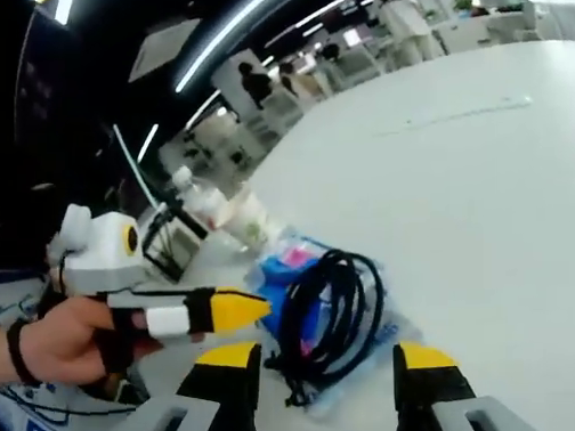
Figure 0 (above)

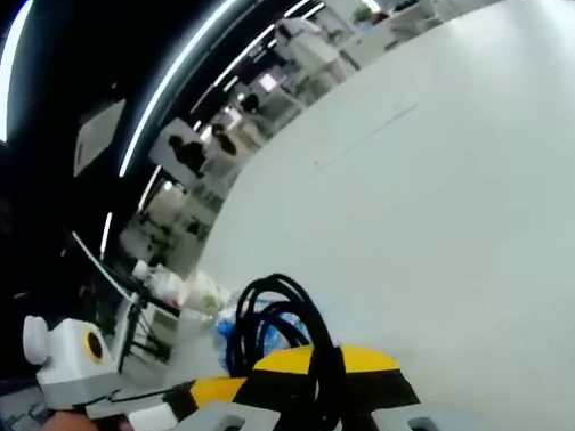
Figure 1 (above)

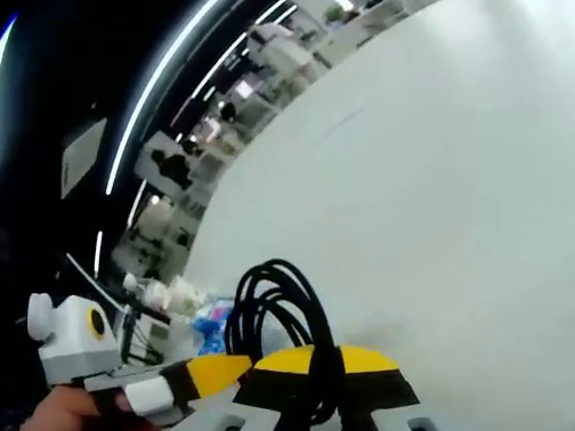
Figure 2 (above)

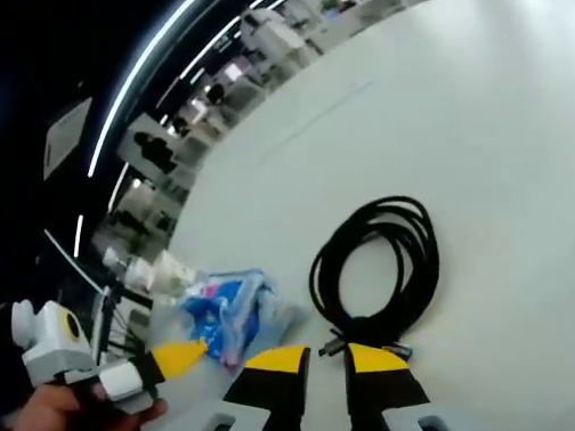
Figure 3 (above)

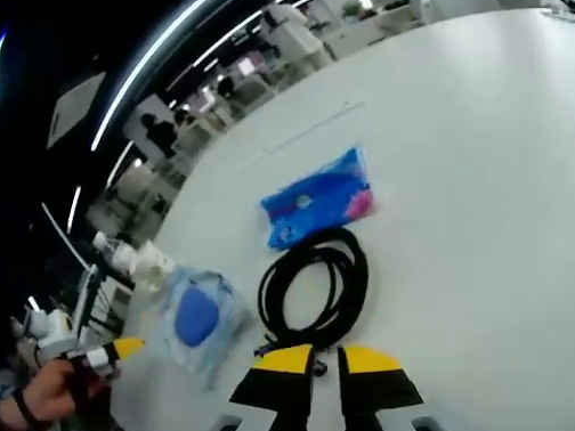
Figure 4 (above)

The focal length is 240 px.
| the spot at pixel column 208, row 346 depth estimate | 21 cm |
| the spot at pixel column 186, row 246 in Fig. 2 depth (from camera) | 399 cm |
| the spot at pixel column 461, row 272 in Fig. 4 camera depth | 13 cm |
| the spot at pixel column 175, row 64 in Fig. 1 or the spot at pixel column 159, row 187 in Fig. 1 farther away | the spot at pixel column 159, row 187 in Fig. 1 |
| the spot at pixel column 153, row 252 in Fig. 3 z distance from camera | 366 cm |
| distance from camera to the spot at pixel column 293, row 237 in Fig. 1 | 37 cm |
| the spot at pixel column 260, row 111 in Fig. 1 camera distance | 251 cm |
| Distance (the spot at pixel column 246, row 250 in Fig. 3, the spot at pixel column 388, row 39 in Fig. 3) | 61 cm |
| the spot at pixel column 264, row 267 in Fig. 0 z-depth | 26 cm |
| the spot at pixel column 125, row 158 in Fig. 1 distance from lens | 376 cm |
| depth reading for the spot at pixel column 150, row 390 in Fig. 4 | 26 cm |
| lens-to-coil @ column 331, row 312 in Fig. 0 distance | 16 cm |
